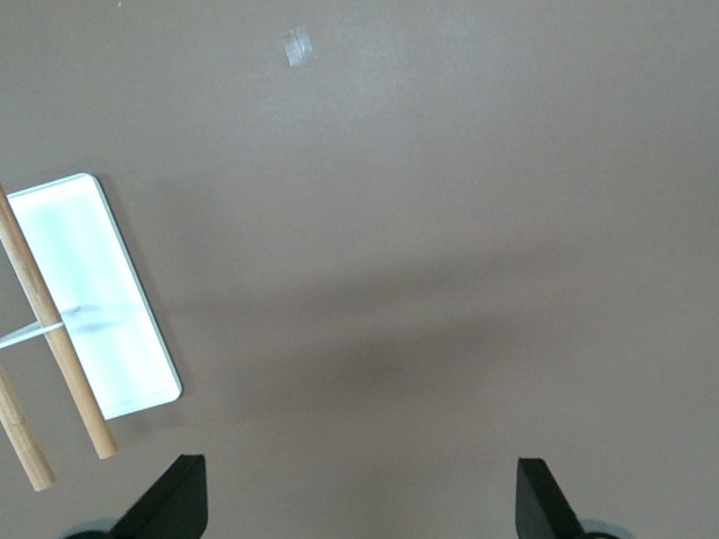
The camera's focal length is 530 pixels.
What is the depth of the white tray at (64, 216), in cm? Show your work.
Actual size ≈ 24.4 cm
Opposite edges: (50, 182), (143, 409)
Size in the image = √((143 - 50)² + (409 - 182)²) = 245 px
Depth = focal length × actual size / size in the image = 530 × 24.4 / 245 = 52.8 cm
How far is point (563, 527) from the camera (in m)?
0.114
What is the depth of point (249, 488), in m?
0.572
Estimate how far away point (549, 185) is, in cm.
51.3
